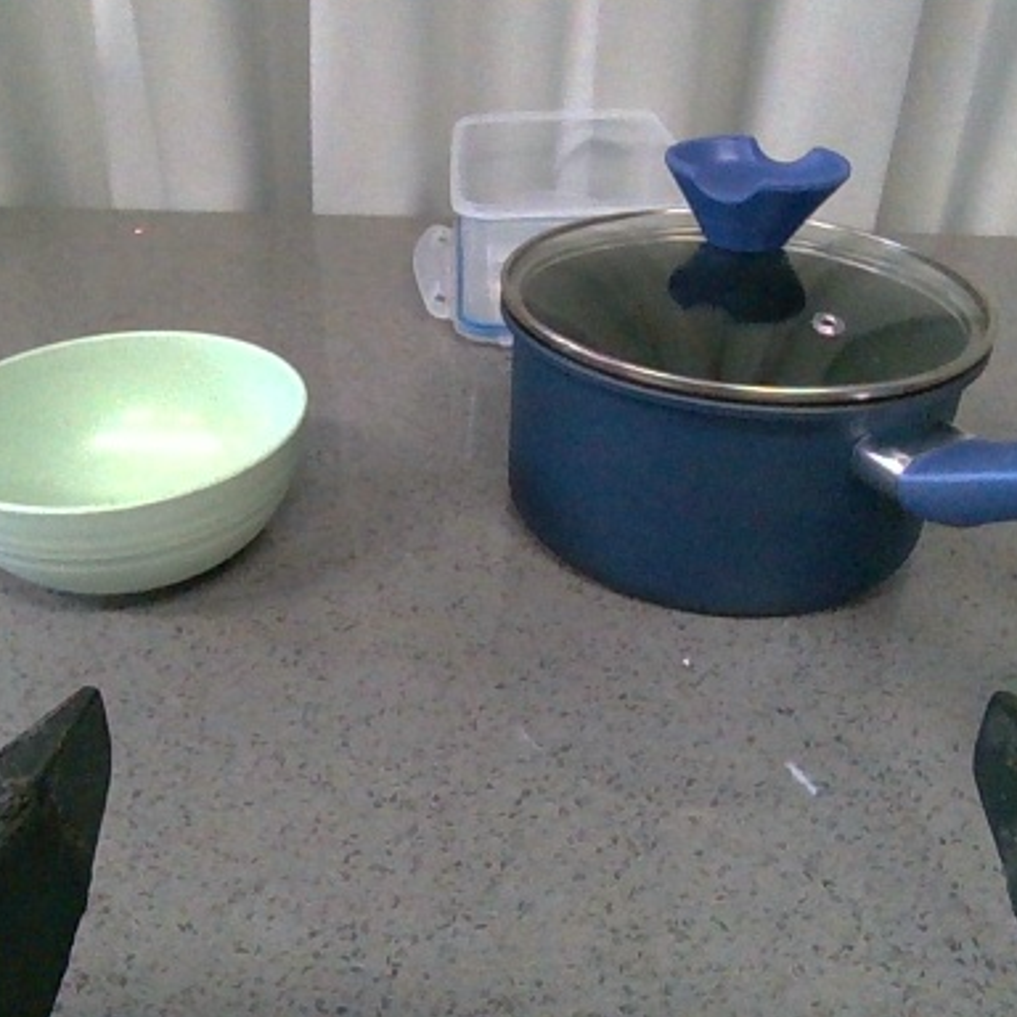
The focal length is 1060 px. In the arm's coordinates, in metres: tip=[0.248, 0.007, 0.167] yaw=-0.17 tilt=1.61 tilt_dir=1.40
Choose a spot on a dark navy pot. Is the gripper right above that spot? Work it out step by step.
Dark navy pot: pixel (745, 435)
Going straight down, the gripper lands: below the image
Gap right in the image ≈ 0.082 m
Gap up in the image ≈ 0.204 m
Image right, in the arm's axes = (cos(yaw), sin(yaw)) = (cos(-0.17), sin(-0.17)) = (0.986, -0.169)
Image up, in the arm's axes = (-sin(yaw), cos(yaw)) = (0.169, 0.986)
Move = gap right * image right + gap up * image up = 0.082 * (0.986, -0.169) + 0.204 * (0.169, 0.986) = (0.115, 0.187) m
Target = tip + move = (0.248, 0.007) + (0.115, 0.187) = (0.363, 0.194) m
Distance to move = sqrt(0.115^2 + 0.187^2) = 0.220 m
Lined up (within 0.02 m)? 0.220 >= 0.02, so no
